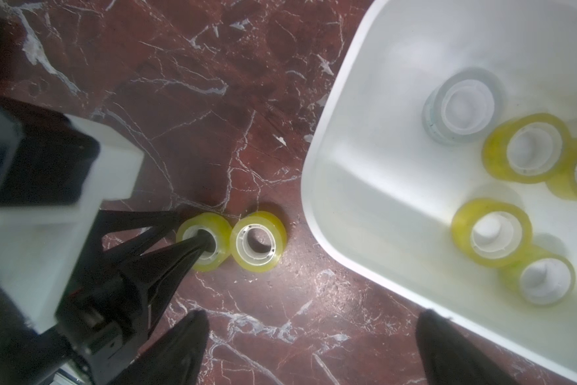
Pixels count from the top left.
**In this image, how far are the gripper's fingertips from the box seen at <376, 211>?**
11.5 centimeters

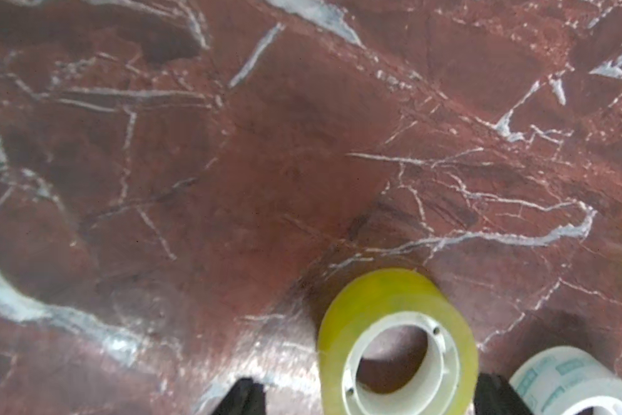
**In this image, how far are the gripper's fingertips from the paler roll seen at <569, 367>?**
8.3 centimeters

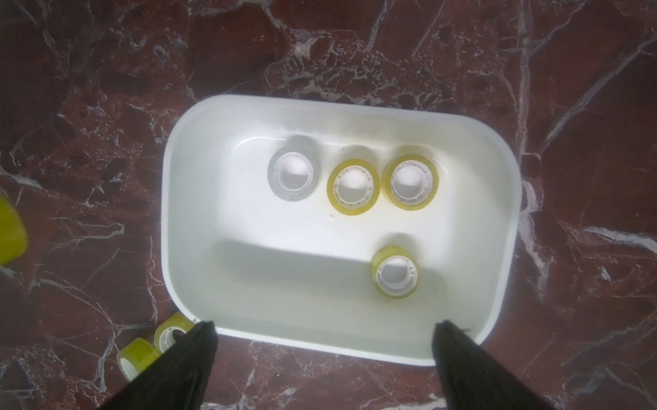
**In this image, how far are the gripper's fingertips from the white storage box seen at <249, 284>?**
15.4 centimeters

